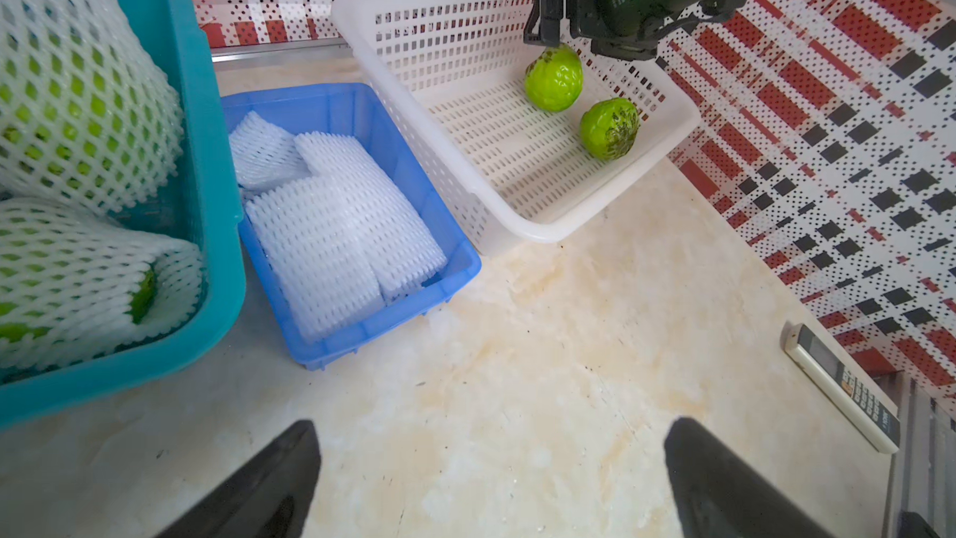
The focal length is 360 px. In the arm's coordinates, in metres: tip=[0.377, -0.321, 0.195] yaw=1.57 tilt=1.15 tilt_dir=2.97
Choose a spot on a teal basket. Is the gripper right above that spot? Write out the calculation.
Teal basket: pixel (92, 378)
Where the gripper would land: (396, 492)
Gap right in the picture ~ -0.126 m
Gap up in the picture ~ 0.024 m
Picture right, in the arm's axes = (cos(yaw), sin(yaw)) = (cos(1.57), sin(1.57)) = (0.001, 1.000)
Picture up, in the arm's axes = (-sin(yaw), cos(yaw)) = (-1.000, 0.001)
Move = gap right * picture right + gap up * picture up = -0.126 * (0.001, 1.000) + 0.024 * (-1.000, 0.001) = (-0.024, -0.126) m
Target = tip + move = (0.377, -0.321) + (-0.024, -0.126) = (0.353, -0.447) m
Distance to move = sqrt((-0.024)**2 + (-0.126)**2) = 0.128 m
Lined up (within 0.02 m)? 0.128 >= 0.02, so no
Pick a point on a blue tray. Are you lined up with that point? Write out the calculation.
Blue tray: pixel (338, 108)
Where the gripper would land: (396, 492)
Gap right in the picture ~ -0.096 m
Gap up in the picture ~ 0.256 m
Picture right, in the arm's axes = (cos(yaw), sin(yaw)) = (cos(1.57), sin(1.57)) = (0.001, 1.000)
Picture up, in the arm's axes = (-sin(yaw), cos(yaw)) = (-1.000, 0.001)
Move = gap right * picture right + gap up * picture up = -0.096 * (0.001, 1.000) + 0.256 * (-1.000, 0.001) = (-0.256, -0.096) m
Target = tip + move = (0.377, -0.321) + (-0.256, -0.096) = (0.121, -0.417) m
Distance to move = sqrt((-0.256)**2 + (-0.096)**2) = 0.273 m
Lined up (within 0.02 m)? 0.273 >= 0.02, so no
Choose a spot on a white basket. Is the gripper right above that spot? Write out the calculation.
White basket: pixel (434, 39)
Where the gripper would land: (396, 492)
Gap right in the picture ~ -0.027 m, after correcting for the viewing angle (in raw pixels, the point is right of the landing spot)
Gap up in the picture ~ 0.375 m
Picture right, in the arm's axes = (cos(yaw), sin(yaw)) = (cos(1.57), sin(1.57)) = (0.001, 1.000)
Picture up, in the arm's axes = (-sin(yaw), cos(yaw)) = (-1.000, 0.001)
Move = gap right * picture right + gap up * picture up = -0.027 * (0.001, 1.000) + 0.375 * (-1.000, 0.001) = (-0.375, -0.027) m
Target = tip + move = (0.377, -0.321) + (-0.375, -0.027) = (0.002, -0.348) m
Distance to move = sqrt((-0.375)**2 + (-0.027)**2) = 0.376 m
Lined up (within 0.02 m)? 0.376 >= 0.02, so no
